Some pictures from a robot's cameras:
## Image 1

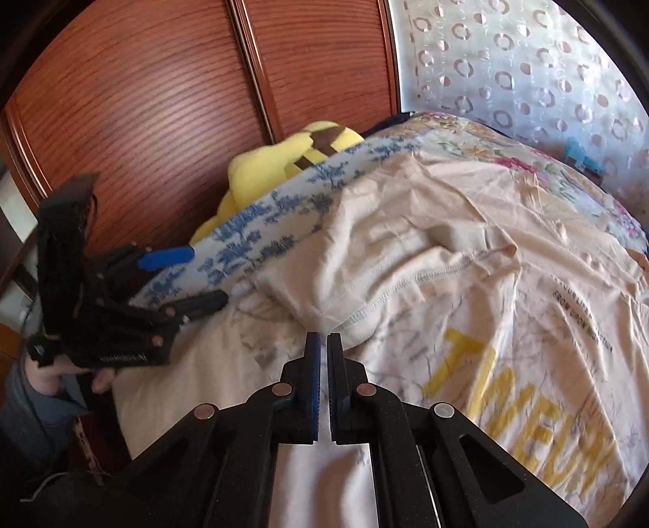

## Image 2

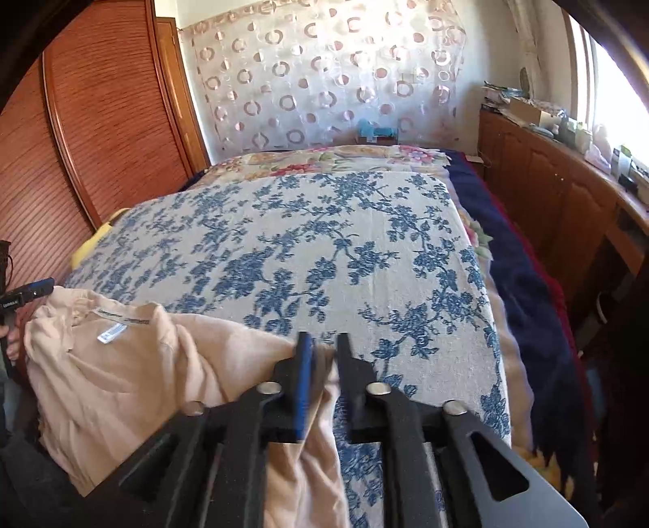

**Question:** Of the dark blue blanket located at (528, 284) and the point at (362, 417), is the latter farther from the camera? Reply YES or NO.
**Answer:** NO

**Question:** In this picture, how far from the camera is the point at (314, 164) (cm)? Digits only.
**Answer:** 116.2

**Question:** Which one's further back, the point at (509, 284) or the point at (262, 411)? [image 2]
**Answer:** point at (509, 284)

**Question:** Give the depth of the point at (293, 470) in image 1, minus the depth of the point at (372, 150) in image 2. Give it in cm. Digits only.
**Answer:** -113.6

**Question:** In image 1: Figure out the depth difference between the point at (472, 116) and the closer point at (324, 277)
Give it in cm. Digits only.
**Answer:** 117.8

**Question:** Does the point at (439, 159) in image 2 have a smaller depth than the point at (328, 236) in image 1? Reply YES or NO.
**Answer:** NO

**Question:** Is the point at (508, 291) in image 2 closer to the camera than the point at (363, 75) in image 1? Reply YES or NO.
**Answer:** YES

